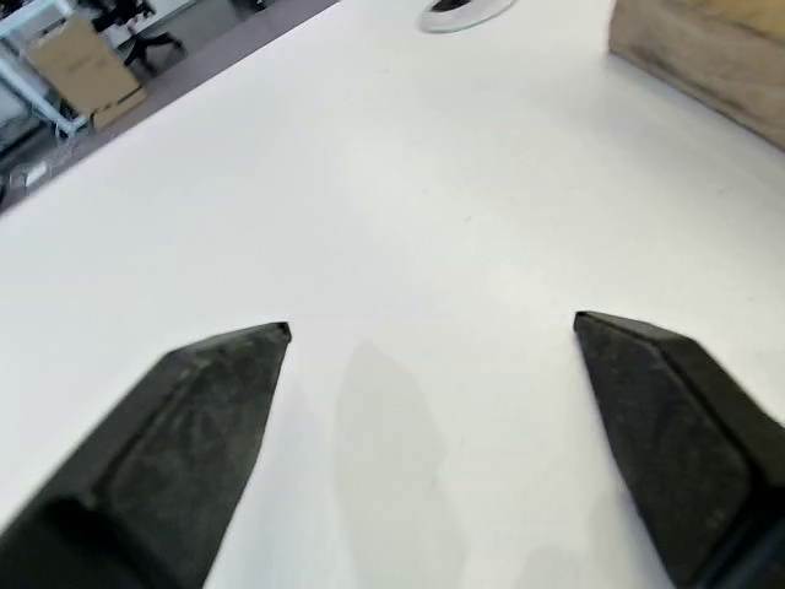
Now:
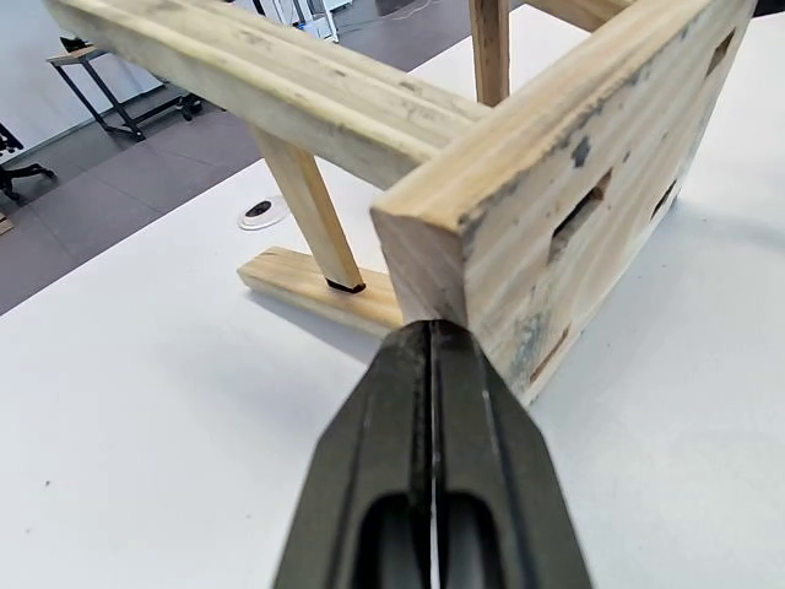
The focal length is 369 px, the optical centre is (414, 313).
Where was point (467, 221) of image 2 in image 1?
moved
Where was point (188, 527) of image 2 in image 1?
out of view
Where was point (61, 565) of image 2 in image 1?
out of view
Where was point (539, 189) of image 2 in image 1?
out of view
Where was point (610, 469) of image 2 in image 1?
out of view
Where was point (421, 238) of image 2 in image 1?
moved
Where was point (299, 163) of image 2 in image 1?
out of view
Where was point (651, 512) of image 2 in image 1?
out of view
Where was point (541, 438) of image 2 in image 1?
on the gripper
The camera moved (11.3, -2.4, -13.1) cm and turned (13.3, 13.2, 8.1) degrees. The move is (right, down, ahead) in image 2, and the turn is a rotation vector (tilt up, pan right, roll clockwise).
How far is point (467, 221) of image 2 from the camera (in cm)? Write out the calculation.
In image 1: it moved, so can't triangulate
Estimated depth ≈ 6.5 cm
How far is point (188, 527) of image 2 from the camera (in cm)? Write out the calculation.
In image 1: out of view, so can't triangulate
Estimated depth ≈ 19.0 cm
